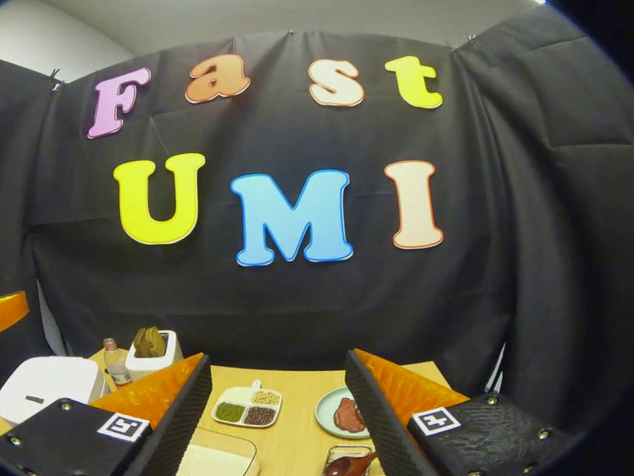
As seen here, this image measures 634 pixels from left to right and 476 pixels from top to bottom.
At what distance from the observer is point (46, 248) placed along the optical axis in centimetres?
64.8

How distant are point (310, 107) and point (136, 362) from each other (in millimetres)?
940

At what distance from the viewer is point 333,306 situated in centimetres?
80.1

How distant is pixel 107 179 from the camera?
2.335 ft

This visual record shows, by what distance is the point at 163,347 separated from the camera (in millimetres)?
527

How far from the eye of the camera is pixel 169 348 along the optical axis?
533 mm

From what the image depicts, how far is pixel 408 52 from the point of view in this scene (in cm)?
82.9

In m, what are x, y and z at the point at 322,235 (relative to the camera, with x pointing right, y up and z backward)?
(0.018, 0.007, -0.796)

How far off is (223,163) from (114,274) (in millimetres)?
568

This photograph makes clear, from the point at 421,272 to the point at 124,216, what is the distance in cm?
97.4

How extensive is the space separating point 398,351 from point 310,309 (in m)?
0.348

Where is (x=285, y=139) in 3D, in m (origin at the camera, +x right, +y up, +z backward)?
(-0.087, 0.341, -0.778)

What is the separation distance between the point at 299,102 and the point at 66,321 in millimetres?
1262

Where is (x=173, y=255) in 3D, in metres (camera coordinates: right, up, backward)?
(-0.438, -0.061, -0.758)

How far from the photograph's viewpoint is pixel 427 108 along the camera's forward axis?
2.706ft

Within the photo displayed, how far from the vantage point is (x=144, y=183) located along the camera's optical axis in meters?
0.724

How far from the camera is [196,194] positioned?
0.754m

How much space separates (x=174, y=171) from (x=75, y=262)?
0.547 metres
